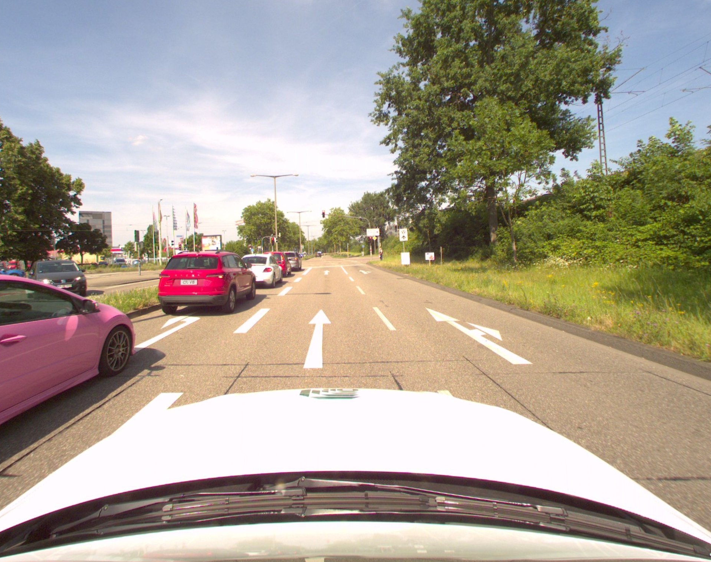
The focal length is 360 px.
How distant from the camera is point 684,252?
1253 cm

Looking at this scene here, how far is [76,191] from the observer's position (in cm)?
5578

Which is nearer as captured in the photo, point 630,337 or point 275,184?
point 630,337

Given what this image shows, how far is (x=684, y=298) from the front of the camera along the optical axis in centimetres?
819

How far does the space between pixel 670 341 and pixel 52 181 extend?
7396 centimetres

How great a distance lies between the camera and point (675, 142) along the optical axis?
17604 mm

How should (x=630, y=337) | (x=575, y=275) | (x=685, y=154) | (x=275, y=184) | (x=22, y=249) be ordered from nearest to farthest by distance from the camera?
(x=630, y=337), (x=575, y=275), (x=685, y=154), (x=275, y=184), (x=22, y=249)

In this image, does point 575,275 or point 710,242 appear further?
point 575,275

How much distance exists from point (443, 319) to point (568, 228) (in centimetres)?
1481

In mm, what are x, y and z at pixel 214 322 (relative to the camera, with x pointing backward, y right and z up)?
(-7786, -3128, -906)

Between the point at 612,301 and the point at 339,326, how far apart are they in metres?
5.16

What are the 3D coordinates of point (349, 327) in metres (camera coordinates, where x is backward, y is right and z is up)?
(-7.35, -0.15, -0.91)

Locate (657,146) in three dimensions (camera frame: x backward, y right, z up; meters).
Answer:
(-18.17, 14.40, 6.44)

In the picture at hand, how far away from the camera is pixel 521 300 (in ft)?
29.8

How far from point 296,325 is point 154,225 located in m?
72.9

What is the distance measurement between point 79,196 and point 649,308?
244 feet

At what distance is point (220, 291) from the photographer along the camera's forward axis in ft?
27.8

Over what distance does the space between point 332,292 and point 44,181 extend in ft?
201

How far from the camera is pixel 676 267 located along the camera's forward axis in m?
11.4

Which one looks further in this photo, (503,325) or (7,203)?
(7,203)

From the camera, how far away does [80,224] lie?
6144 cm

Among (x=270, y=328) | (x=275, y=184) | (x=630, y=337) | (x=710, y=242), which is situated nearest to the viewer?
(x=630, y=337)

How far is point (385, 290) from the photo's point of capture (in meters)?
14.0
